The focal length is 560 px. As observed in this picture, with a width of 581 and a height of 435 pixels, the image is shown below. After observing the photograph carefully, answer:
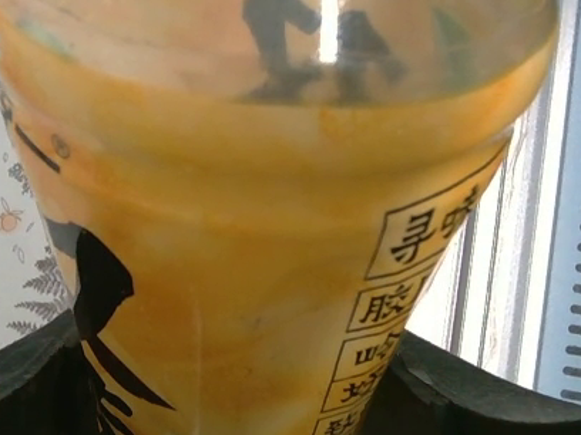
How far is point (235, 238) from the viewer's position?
5.7cm

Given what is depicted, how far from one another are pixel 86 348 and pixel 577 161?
309mm

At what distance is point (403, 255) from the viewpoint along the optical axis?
67 millimetres

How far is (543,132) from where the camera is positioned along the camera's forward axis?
12.74 inches

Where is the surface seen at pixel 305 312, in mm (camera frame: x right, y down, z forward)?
(2, 11, 66)

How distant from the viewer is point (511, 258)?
0.316 meters

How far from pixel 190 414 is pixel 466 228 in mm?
270

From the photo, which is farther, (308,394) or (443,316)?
(443,316)

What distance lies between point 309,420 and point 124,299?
0.036 meters

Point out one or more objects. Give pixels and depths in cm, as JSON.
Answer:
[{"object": "orange bottle", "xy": [258, 240], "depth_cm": 5.8}]

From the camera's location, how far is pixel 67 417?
87mm

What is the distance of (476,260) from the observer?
1.039 ft

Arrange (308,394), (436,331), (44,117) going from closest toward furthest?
(44,117), (308,394), (436,331)

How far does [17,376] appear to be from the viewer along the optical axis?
7.6 centimetres

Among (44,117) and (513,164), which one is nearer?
(44,117)

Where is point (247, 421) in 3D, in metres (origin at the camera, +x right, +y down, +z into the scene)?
(-0.006, 0.028, 0.075)

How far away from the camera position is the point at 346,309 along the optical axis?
68 mm

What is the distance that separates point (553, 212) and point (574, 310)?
5.3 centimetres
